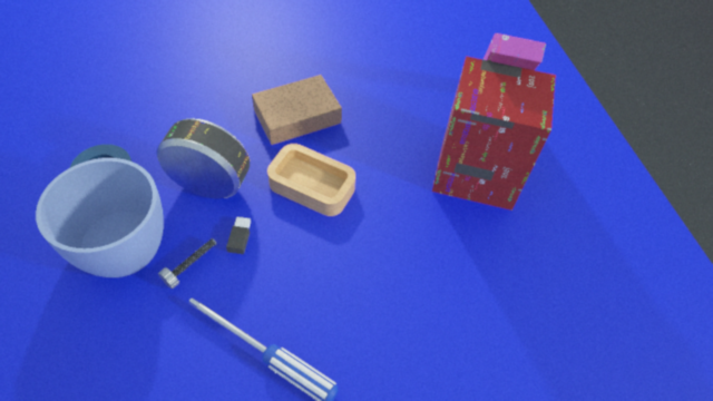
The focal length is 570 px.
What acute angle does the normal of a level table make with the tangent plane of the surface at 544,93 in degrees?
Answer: approximately 90 degrees
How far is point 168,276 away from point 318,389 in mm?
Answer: approximately 168 mm
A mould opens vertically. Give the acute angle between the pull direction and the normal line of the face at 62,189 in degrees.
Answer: approximately 88 degrees
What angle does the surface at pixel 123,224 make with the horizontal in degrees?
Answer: approximately 0 degrees
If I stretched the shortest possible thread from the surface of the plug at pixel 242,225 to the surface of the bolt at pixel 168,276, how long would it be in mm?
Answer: approximately 10 mm
